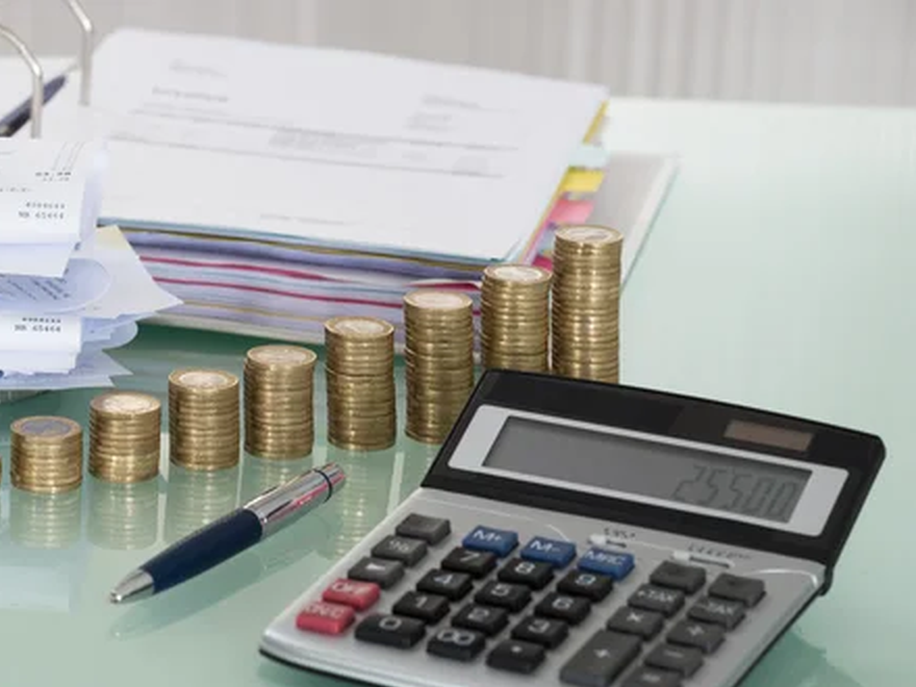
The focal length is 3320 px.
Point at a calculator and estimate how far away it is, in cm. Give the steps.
Pixel: (592, 558)
Opposite edges: (261, 640), (873, 477)
Apparent size = √((873 − 261)² + (640 − 477)²) = 633 px
Real size ≈ 19.0 cm
Depth = focal length × real size ÷ apparent size = 3320 × 19.0 ÷ 633 = 99.7 cm
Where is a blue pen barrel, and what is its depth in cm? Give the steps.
Pixel: (205, 548)
Opposite edges: (150, 577), (259, 521)
Apparent size = √((259 − 150)² + (577 − 521)²) = 123 px
Real size ≈ 3.8 cm
Depth = focal length × real size ÷ apparent size = 3320 × 3.8 ÷ 123 = 102.6 cm
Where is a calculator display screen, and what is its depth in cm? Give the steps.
Pixel: (650, 467)
Opposite edges: (496, 442), (800, 496)
Apparent size = √((800 − 496)² + (496 − 442)²) = 309 px
Real size ≈ 9.7 cm
Depth = focal length × real size ÷ apparent size = 3320 × 9.7 ÷ 309 = 104.2 cm
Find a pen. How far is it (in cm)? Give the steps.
Pixel: (232, 533)
Opposite edges: (111, 600), (342, 471)
Apparent size = √((342 − 111)² + (600 − 471)²) = 265 px
Real size ≈ 8.3 cm
Depth = focal length × real size ÷ apparent size = 3320 × 8.3 ÷ 265 = 104.0 cm
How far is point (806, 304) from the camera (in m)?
1.337
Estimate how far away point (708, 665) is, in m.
0.932
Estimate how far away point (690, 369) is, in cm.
124.9
